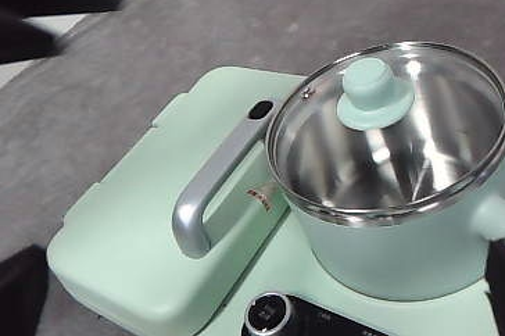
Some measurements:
A card covers exactly one half of the image, right or left. Which half must it be if the lid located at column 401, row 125 is hidden? Right
To slide the lid toward the centre of the photo, which side of it should I push, right or left? Right
